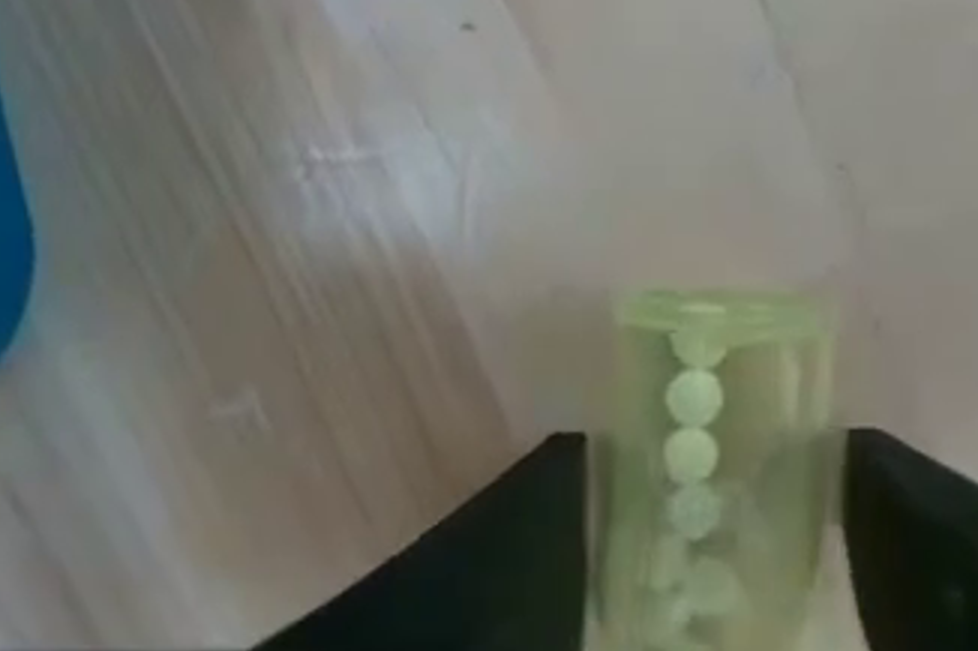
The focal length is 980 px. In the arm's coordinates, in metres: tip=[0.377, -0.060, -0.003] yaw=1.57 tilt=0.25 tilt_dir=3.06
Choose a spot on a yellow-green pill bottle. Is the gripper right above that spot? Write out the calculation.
Yellow-green pill bottle: at (703, 553)
Where the gripper would land: (727, 476)
Error right in the picture ≈ -0.003 m
Error up in the picture ≈ -0.009 m
Picture right, in the arm's axes = (cos(yaw), sin(yaw)) = (cos(1.57), sin(1.57)) = (0.001, 1.000)
Picture up, in the arm's axes = (-sin(yaw), cos(yaw)) = (-1.000, 0.001)
Move = error right × picture right + error up × picture up = -0.003 × (0.001, 1.000) + (-0.009) × (-1.000, 0.001) = (0.009, -0.003) m
Goal = tip + move = (0.377, -0.060) + (0.009, -0.003) = (0.386, -0.063) m
Length of the move = √(0.009² + (-0.003)²) = 0.009 m
Lined up (within 0.02 m)? 0.009 < 0.02, so yes
